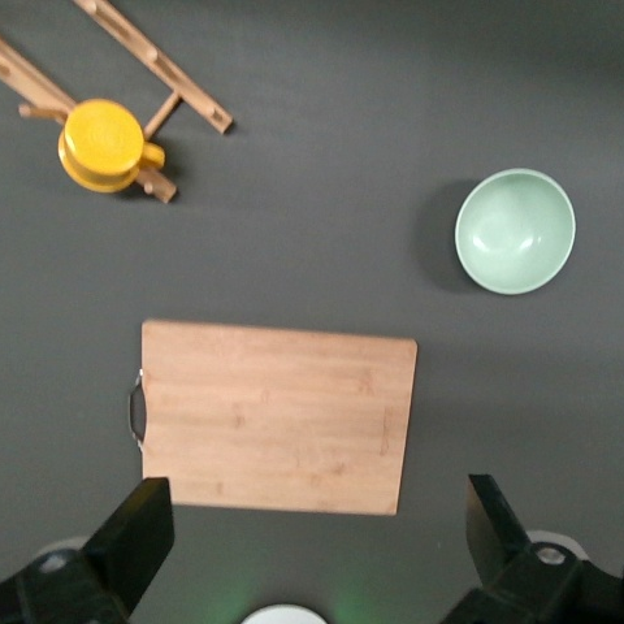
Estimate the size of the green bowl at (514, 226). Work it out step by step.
Physical span: about 13.8 cm
Opposite edges: (515, 169), (515, 293)
Span in pixels = 293 - 169 = 124 px
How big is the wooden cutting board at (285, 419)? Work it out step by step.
Physical span: about 32.5 cm
Opposite edges: (146, 410), (406, 428)
Span in pixels = sqrt((406 - 146)^2 + (428 - 410)^2) = 261 px
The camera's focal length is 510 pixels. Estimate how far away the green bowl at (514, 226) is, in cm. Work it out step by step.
Distance from the camera = focal length * physical span / span in pixels = 510 * 13.8 / 124 = 56.8 cm
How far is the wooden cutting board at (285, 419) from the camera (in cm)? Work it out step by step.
Distance from the camera = focal length * physical span / span in pixels = 510 * 32.5 / 261 = 63.5 cm
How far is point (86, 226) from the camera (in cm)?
57.8
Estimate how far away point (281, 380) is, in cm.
61.8
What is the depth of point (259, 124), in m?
0.564
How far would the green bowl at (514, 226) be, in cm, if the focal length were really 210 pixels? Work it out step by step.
Distance from the camera = focal length * physical span / span in pixels = 210 * 13.8 / 124 = 23.4 cm
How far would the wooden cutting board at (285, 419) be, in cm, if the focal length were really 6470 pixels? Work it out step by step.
Distance from the camera = focal length * physical span / span in pixels = 6470 * 32.5 / 261 = 805.7 cm
